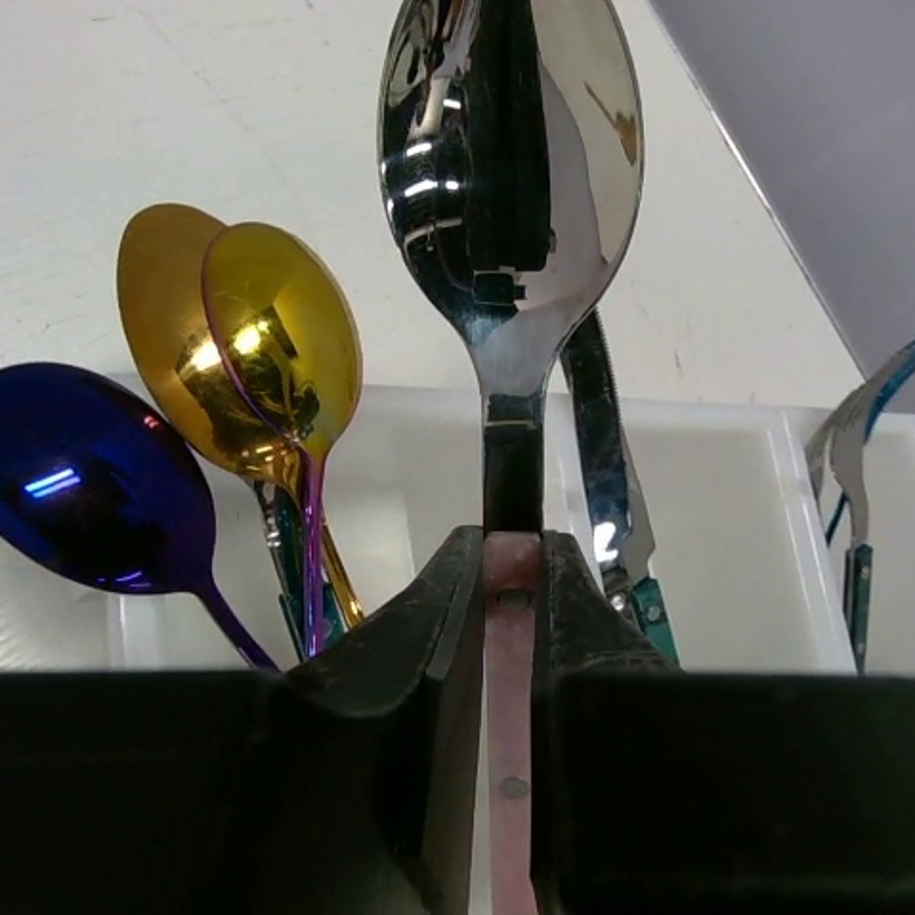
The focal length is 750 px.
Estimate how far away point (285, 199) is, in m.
0.287
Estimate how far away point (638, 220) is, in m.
0.416
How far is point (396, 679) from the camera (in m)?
0.077
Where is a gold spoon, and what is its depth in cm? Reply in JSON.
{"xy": [165, 241], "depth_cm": 16.5}
